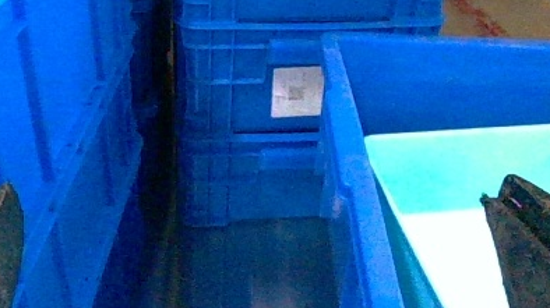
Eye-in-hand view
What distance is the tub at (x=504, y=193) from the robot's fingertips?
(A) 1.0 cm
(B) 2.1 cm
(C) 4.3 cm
C
